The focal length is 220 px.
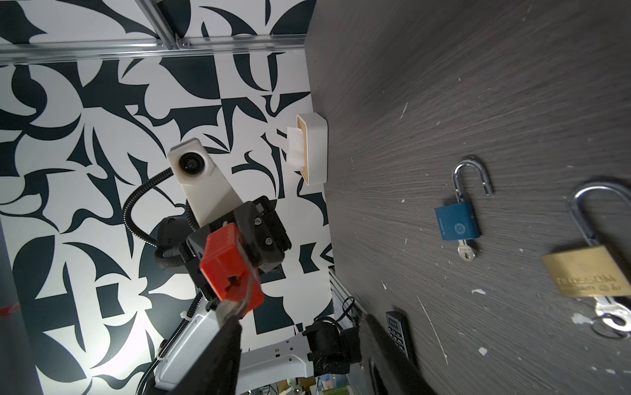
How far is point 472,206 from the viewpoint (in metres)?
0.217

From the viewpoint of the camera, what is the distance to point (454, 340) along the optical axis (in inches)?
10.44

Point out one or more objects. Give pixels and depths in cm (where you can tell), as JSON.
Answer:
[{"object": "blue padlock", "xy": [457, 222], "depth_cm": 22.1}, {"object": "brass padlock", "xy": [585, 276]}]

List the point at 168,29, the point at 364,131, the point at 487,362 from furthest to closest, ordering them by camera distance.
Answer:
the point at 168,29 → the point at 364,131 → the point at 487,362

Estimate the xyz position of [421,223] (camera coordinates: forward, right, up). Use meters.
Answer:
(0.293, 0.160, -0.029)

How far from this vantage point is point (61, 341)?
0.654 metres

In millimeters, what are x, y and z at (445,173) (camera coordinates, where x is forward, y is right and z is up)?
(243, 159, 27)

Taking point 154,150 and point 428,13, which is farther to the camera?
point 154,150

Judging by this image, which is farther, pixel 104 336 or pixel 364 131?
pixel 104 336

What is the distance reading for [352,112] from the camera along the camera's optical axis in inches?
17.49

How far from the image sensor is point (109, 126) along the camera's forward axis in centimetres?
66.2

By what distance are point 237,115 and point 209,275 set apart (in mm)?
703

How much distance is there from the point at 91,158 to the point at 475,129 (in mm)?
903

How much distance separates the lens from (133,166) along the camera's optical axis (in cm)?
67.7

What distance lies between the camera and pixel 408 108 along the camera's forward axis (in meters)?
0.285

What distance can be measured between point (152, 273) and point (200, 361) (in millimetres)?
782

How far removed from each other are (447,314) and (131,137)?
2.822 feet

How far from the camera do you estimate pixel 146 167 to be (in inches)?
26.91
